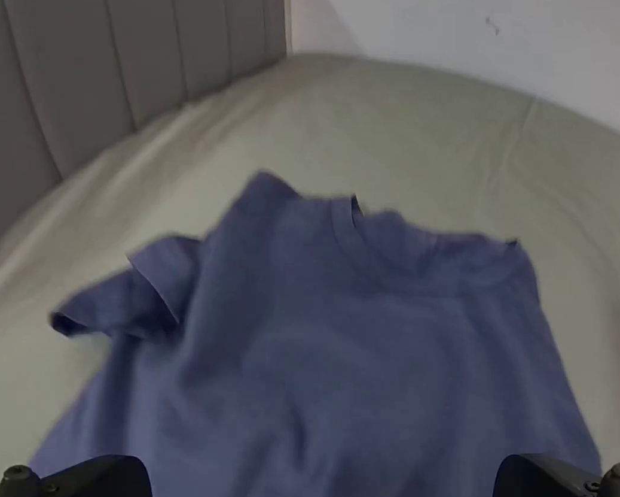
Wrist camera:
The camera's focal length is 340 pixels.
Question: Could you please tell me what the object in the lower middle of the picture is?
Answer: A bluish-purple shirt

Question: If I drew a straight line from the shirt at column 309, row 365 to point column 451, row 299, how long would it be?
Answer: My estimate is 12 cm.

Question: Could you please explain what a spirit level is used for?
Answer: A spirit level is used to check whether a surface is perfectly horizontal or vertical.

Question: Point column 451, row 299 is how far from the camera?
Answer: Estimated at 25 cm.

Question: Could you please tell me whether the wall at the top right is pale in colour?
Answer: Yes, it is pale.

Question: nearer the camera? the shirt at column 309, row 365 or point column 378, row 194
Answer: The shirt at column 309, row 365 is closer.

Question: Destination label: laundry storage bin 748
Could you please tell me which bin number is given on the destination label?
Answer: The destination label gives bin number 748.

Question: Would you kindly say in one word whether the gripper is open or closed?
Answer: Open

